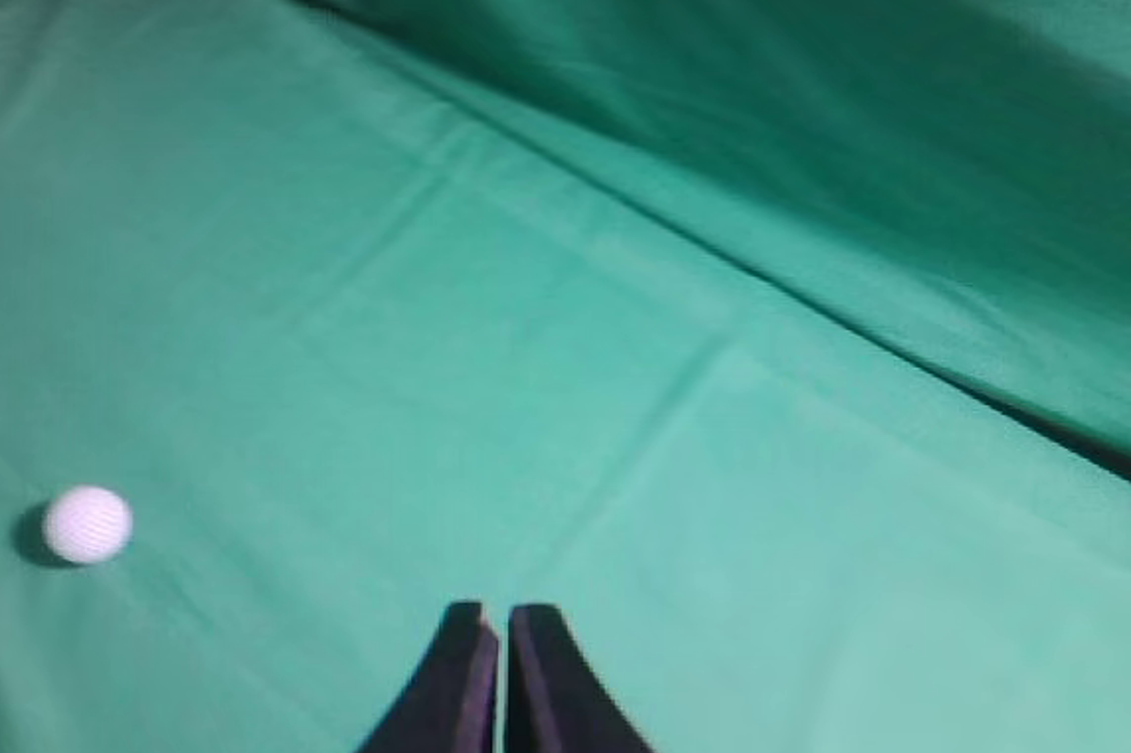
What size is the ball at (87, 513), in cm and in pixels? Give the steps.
Physical size ≈ 4.2 cm
Opposite edges: (87, 485), (87, 564)
Size in the image = 564 − 485 = 79 px
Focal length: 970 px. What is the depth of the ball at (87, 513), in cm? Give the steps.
Depth = focal length × physical size / size in the image = 970 × 4.2 / 79 = 51.6 cm
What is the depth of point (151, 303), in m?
0.634
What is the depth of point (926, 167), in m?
0.524
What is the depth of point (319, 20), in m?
0.766
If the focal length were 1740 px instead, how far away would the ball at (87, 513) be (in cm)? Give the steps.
Depth = focal length × physical size / size in the image = 1740 × 4.2 / 79 = 92.5 cm
